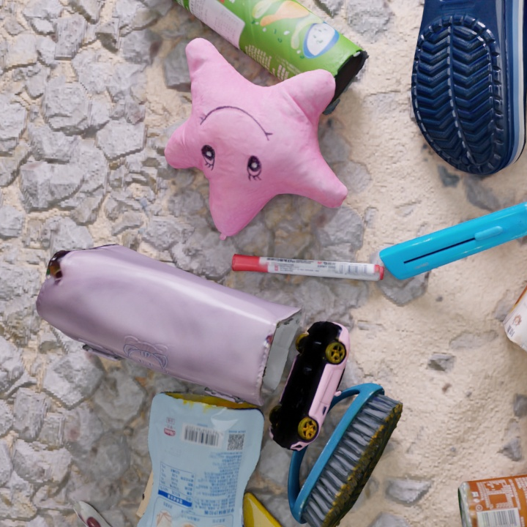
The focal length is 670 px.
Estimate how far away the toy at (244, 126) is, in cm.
61.9
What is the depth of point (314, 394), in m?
0.596
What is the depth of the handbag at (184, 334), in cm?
58.5
